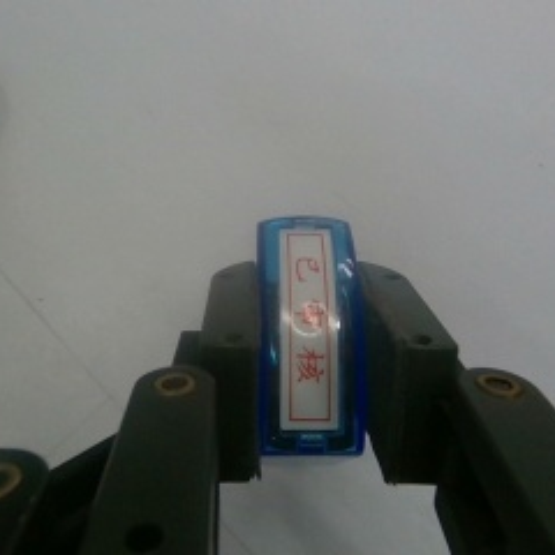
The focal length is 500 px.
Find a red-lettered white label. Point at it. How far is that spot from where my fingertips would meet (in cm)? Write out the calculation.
Where the fingertips would meet: pixel (300, 306), depth ~ 11.2 cm
Red-lettered white label: pixel (306, 280), depth ~ 8.3 cm
Forward = object depth - fingertip depth = 8.3 - 11.2 = -2.9 cm
Right of the fingertips ~ -0.1 cm
Down from the fingertips ~ -0.6 cm
Straight-line distance = sqrt(forward**2 + right**2 + down**2) = sqrt((-2.9)**2 + (-0.1)**2 + (-0.6)**2) = 3.0 cm
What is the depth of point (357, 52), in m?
0.223
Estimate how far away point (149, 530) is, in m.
0.046
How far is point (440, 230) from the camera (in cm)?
18.7
